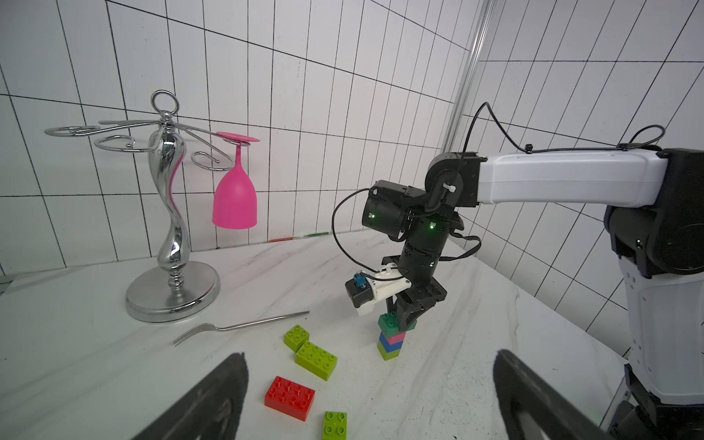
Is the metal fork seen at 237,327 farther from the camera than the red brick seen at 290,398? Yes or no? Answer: Yes.
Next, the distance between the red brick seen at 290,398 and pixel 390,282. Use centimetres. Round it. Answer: Straight line: 21 cm.
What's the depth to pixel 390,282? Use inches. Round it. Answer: 14 in.
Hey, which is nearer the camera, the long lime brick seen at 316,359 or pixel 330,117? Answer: I'd say the long lime brick seen at 316,359.
